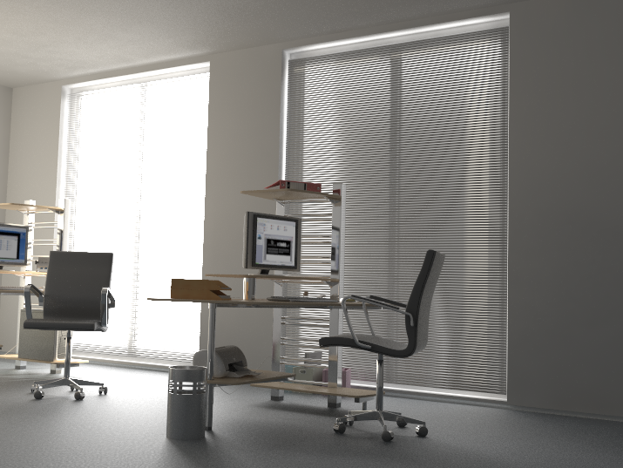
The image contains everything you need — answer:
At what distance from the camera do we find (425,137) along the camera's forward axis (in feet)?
20.3

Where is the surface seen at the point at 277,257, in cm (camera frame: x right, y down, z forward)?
(-23, 16, 523)

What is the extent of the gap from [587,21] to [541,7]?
354mm

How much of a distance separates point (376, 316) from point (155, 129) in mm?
3095

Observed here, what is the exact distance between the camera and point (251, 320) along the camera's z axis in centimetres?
678

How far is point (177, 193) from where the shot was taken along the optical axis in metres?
7.54

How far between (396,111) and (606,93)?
1598 millimetres

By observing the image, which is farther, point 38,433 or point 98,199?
point 98,199

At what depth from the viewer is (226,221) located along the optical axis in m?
7.00

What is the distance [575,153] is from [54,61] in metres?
4.97

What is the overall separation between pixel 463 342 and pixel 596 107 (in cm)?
194

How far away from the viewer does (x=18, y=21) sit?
639 cm

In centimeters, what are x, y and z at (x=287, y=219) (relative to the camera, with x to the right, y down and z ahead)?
(-17, -10, 531)

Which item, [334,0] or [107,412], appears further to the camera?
[334,0]

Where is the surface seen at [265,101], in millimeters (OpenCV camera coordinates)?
(-414, -1184, 6887)

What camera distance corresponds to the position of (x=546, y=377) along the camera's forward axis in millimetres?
5527

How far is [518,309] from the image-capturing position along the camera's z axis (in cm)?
566

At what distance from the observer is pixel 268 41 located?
6.82 m

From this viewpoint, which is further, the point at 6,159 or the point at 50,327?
the point at 6,159

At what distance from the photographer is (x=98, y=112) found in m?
8.05

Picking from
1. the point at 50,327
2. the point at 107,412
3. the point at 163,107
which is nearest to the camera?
the point at 107,412

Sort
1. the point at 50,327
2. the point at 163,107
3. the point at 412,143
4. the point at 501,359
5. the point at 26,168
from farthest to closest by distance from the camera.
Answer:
1. the point at 26,168
2. the point at 163,107
3. the point at 412,143
4. the point at 501,359
5. the point at 50,327

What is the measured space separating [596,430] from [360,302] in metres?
1.63
